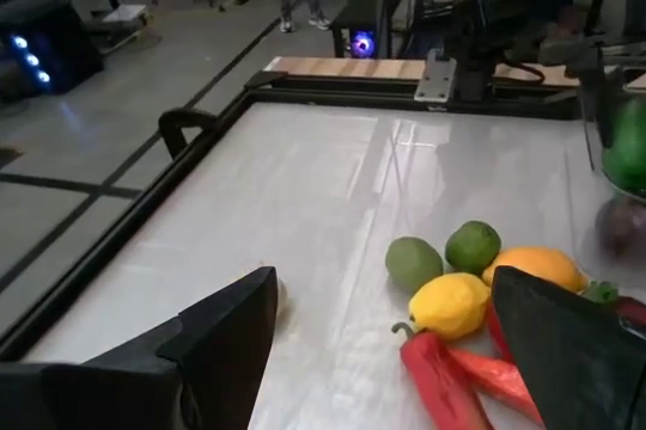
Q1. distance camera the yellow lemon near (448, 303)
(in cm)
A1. 29.9cm

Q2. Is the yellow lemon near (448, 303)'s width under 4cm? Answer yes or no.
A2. No

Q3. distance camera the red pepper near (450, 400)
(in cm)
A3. 25.8cm

